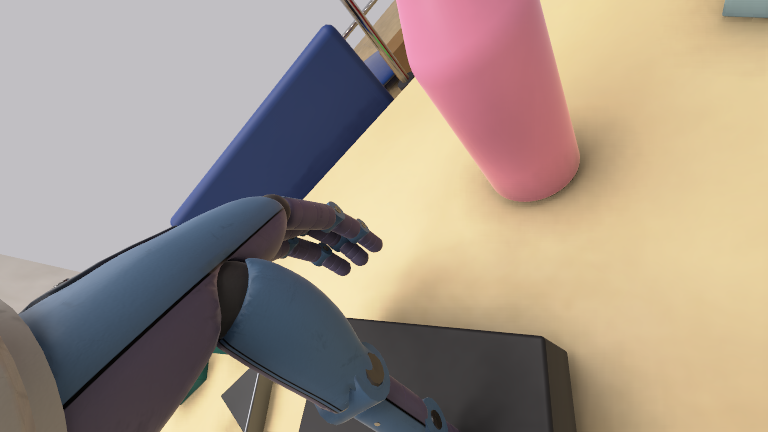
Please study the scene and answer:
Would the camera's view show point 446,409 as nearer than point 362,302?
Yes

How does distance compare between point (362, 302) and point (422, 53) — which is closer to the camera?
point (422, 53)

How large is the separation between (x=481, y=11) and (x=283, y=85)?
1.238ft

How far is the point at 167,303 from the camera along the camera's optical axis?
61 mm

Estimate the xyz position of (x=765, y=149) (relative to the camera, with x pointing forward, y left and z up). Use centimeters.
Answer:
(15.1, -21.1, 3.7)

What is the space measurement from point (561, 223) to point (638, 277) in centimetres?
5.4

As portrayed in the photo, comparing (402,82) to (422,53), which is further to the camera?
(402,82)

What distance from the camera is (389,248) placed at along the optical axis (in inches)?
11.73

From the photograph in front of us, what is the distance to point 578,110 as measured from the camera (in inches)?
9.09

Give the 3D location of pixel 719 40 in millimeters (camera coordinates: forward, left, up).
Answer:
(189, -232, 121)

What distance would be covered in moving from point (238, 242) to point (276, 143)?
1.370 ft

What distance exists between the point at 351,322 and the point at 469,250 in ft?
0.38

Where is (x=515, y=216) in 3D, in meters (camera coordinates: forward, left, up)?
(0.224, -0.108, 0.000)

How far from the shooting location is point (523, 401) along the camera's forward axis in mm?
121

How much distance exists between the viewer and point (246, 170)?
0.47 metres

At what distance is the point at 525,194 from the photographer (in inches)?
8.28

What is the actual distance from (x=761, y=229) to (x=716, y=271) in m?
0.03

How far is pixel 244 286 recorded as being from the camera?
0.257 ft

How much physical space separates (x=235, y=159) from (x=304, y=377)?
455 mm

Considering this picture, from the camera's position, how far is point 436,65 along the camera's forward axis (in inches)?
5.27

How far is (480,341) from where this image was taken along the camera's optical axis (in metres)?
0.14

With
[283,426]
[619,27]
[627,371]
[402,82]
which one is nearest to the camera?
[627,371]

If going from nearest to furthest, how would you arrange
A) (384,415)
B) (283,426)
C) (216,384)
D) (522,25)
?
(384,415) < (522,25) < (283,426) < (216,384)
